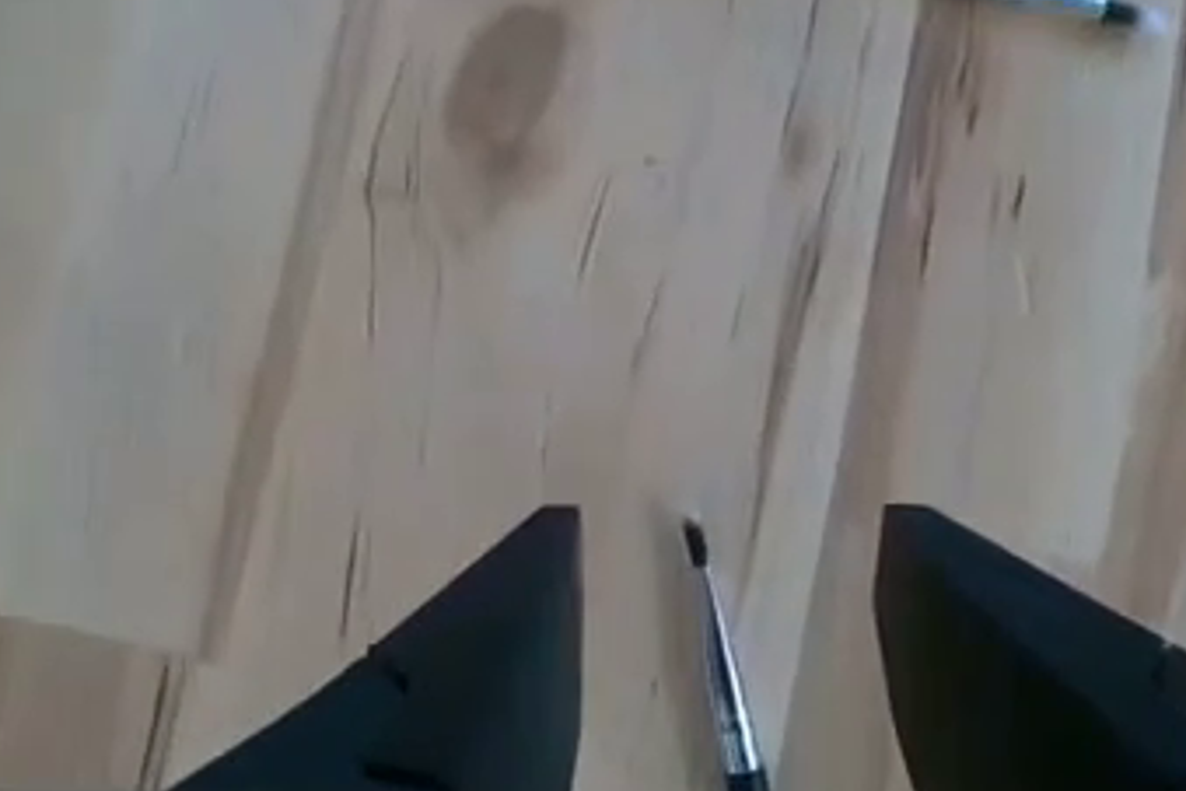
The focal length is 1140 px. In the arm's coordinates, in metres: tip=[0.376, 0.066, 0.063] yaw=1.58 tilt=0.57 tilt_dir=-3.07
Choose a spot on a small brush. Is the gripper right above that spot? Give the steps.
Small brush: pixel (729, 719)
Spot straight below the gripper: (723, 559)
Error right in the picture: about 0.001 m
Error up in the picture: about -0.025 m
Picture right, in the arm's axes = (cos(yaw), sin(yaw)) = (cos(1.58), sin(1.58)) = (-0.009, 1.000)
Picture up, in the arm's axes = (-sin(yaw), cos(yaw)) = (-1.000, -0.009)
Move = error right * picture right + error up * picture up = 0.001 * (-0.009, 1.000) + (-0.025) * (-1.000, -0.009) = (0.025, 0.001) m
Goal = tip + move = (0.376, 0.066) + (0.025, 0.001) = (0.401, 0.067) m
Distance to move = sqrt(0.025^2 + 0.001^2) = 0.025 m
Lined up (within 0.02 m)? 0.025 >= 0.02, so no
